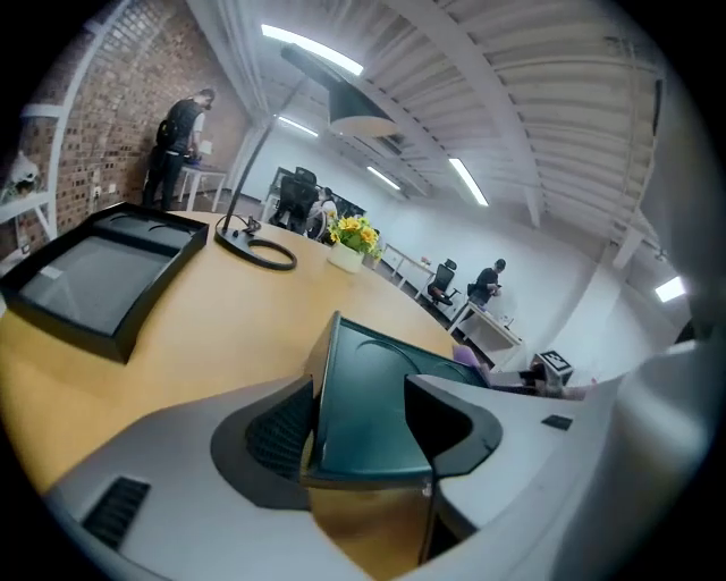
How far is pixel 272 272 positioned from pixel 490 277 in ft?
11.065

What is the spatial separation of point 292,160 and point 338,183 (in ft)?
4.907

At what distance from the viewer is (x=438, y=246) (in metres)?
4.044

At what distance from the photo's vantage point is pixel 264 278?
0.313 metres

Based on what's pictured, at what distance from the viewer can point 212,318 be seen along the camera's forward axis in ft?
0.576

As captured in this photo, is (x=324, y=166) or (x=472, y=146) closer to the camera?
(x=472, y=146)

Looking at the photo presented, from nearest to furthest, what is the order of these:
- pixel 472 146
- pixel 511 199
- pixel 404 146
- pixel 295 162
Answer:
1. pixel 472 146
2. pixel 511 199
3. pixel 404 146
4. pixel 295 162

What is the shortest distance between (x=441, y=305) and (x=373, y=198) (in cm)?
388.2

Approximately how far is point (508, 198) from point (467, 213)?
1.013 meters

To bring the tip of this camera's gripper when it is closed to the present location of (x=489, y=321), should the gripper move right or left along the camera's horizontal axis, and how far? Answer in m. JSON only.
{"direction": "right", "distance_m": 1.847}

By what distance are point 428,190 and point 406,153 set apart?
1337 millimetres

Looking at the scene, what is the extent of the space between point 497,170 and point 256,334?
3.839 meters

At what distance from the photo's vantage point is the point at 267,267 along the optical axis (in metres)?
0.346

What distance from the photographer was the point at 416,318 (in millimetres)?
562

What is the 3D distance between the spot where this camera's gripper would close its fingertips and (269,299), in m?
0.235

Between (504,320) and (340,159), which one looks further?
(340,159)

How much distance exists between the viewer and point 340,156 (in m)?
4.331

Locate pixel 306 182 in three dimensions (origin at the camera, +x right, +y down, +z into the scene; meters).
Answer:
(-0.631, -1.180, 1.694)

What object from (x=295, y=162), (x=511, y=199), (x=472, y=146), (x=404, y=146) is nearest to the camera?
(x=472, y=146)

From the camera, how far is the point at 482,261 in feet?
10.267

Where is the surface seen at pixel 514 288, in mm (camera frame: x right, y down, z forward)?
(2758, 23, 2545)

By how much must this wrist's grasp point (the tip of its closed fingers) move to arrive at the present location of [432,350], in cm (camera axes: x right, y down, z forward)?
(17.4, 11.1, 30.8)

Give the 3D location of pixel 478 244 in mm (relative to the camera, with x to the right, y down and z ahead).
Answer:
(2485, -933, 3263)

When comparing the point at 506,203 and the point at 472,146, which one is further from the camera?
the point at 506,203

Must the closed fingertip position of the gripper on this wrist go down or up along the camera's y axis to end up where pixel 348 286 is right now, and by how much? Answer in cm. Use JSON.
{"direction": "up", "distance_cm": 5.6}

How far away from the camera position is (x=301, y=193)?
1757 millimetres

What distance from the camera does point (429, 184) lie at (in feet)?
14.129
